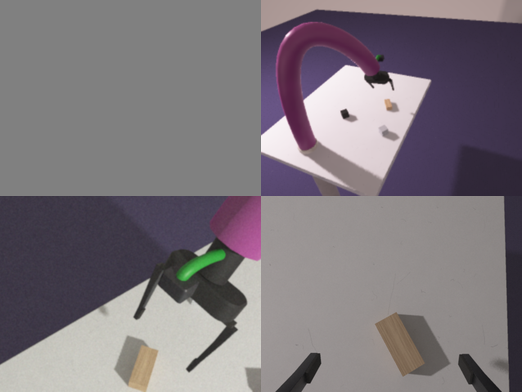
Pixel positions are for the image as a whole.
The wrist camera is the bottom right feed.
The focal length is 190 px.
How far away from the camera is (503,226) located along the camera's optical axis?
12.67 inches

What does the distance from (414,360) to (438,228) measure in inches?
8.10

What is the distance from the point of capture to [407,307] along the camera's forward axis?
0.933 feet

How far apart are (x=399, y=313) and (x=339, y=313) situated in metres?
0.086

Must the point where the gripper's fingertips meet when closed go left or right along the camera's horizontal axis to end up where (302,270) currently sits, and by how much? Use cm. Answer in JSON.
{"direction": "left", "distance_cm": 12.9}

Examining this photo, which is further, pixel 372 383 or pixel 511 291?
pixel 511 291

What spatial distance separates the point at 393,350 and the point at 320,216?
232mm

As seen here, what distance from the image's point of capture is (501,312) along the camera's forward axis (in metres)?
0.292

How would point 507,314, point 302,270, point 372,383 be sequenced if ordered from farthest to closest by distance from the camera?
1. point 507,314
2. point 302,270
3. point 372,383

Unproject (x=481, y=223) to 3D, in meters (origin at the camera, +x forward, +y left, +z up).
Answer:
(0.320, -0.148, 0.116)

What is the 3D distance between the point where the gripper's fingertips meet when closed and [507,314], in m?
1.204

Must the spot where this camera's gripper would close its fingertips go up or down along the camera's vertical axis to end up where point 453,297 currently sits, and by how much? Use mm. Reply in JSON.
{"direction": "up", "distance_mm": 44}

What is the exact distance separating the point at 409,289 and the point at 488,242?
0.152 metres

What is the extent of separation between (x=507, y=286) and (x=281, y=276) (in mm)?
1241

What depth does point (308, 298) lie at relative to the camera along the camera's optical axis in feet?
0.912

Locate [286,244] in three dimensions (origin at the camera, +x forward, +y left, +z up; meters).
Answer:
(0.292, 0.157, 0.074)

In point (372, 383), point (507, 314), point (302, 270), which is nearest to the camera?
point (372, 383)

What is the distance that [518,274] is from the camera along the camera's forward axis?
3.923 feet

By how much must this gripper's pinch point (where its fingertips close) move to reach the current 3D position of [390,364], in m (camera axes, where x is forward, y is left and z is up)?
(0.116, 0.000, -0.047)

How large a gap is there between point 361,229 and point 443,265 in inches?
5.46

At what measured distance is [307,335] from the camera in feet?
0.878

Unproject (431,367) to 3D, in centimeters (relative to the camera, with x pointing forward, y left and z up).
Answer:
(27.0, -5.5, -10.2)

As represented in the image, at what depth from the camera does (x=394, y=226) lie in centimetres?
30.9

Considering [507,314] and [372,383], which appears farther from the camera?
[507,314]

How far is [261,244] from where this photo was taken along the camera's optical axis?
29.0 centimetres

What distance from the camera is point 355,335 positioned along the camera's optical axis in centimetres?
27.2
